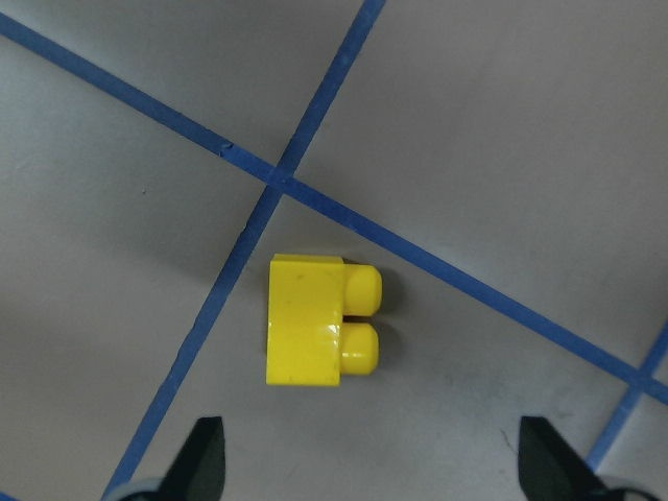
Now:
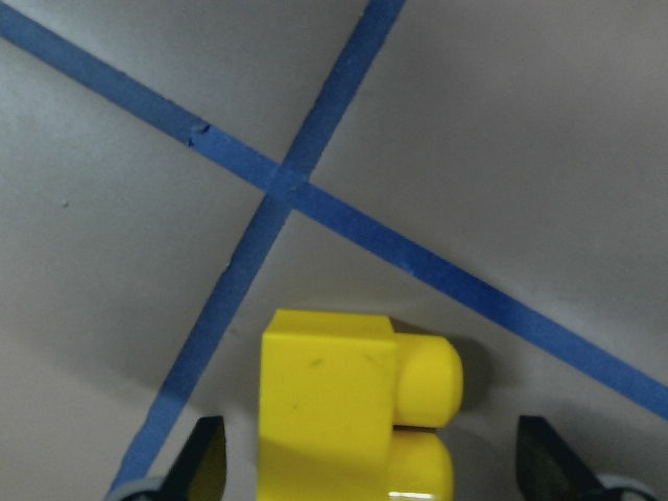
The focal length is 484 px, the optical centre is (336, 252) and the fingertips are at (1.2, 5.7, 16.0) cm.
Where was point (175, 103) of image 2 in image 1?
[212, 131]
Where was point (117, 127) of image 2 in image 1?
[176, 145]
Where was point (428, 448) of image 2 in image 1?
[364, 328]
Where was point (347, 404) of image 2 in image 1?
[317, 300]
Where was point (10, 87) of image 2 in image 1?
[109, 121]
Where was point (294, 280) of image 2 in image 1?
[285, 236]
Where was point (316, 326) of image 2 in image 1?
[299, 259]
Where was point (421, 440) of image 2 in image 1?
[360, 325]
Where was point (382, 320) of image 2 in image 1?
[337, 258]
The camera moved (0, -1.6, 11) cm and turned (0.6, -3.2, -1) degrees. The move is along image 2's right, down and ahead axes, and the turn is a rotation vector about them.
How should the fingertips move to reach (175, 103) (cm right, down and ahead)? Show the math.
Match in image 1: (212, 131)
Lens distortion: small
Corrected for the turn = (212, 131) rotated by (-0.6, 3.2, 1) degrees = (243, 136)
Shift in x = 243 − 175 = 68 px
Pixels from centre = 243 − 336 = -93 px
Depth = (focal length × move right − pixels from centre × move ahead) / shift = (484 × 0 − (-93) × 11) / 68 = (0 − (-1023)) / 68 = 1023 / 68 = 15.0 cm
Right of the camera = (x − centre x) × depth / focal length = (175 − 336) × 15.0 / 484 = -5.0 cm
Down from the camera = (y − centre y) × depth / focal length = (103 − 252) × 15.0 / 484 = -4.6 cm
From the fingertips = (right, down, depth) − fingertips = (-5.0, -4.6, 15.0) − (1.2, 5.7, 16.0) = (-6.2, -10.3, -1.0) cm
Is that point where the fingertips would close? no
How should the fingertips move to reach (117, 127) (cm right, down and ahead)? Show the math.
Match in image 1: (176, 145)
Lens distortion: small
Corrected for the turn = (176, 145) rotated by (-0.6, 3.2, 1) degrees = (208, 150)
Shift in x = 208 − 117 = 91 px
Pixels from centre = 208 − 336 = -128 px
Depth = (focal length × move right − pixels from centre × move ahead) / shift = (484 × 0 − (-128) × 11) / 91 = (0 − (-1408)) / 91 = 1408 / 91 = 15.5 cm
Right of the camera = (x − centre x) × depth / focal length = (117 − 336) × 15.5 / 484 = -7.0 cm
Down from the camera = (y − centre y) × depth / focal length = (127 − 252) × 15.5 / 484 = -4.0 cm
From the fingertips = (right, down, depth) − fingertips = (-7.0, -4.0, 15.5) − (1.2, 5.7, 16.0) = (-8.2, -9.7, -0.5) cm
Is that point where the fingertips would close? no
